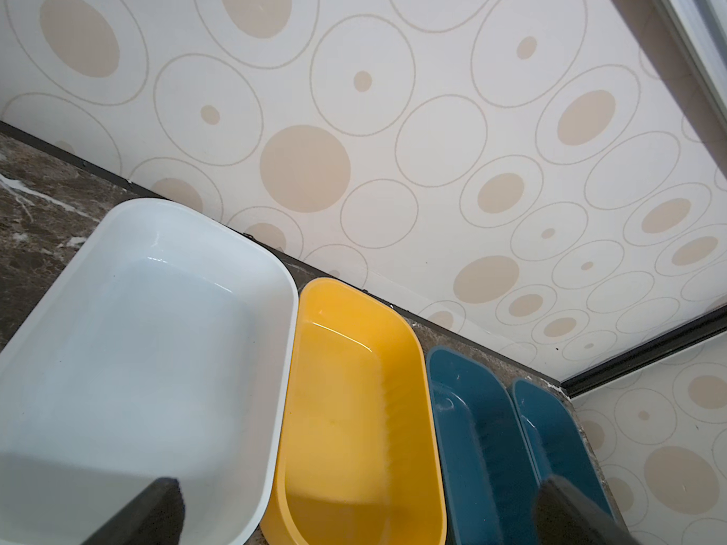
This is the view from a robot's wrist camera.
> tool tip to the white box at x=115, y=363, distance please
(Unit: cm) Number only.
26.1
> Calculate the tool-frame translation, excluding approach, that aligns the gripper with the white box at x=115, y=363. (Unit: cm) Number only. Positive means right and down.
-18.7, 8.1
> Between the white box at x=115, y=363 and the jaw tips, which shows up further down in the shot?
the jaw tips
